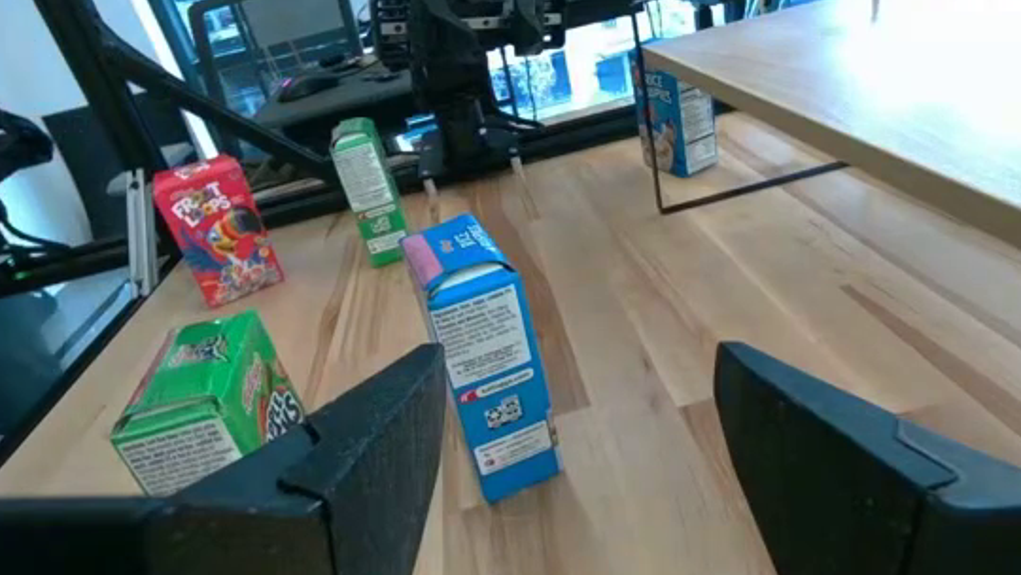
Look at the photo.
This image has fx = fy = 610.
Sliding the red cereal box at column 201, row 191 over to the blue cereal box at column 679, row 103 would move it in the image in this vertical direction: up.
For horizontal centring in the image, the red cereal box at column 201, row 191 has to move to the right.
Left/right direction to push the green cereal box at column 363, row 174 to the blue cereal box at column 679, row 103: right.
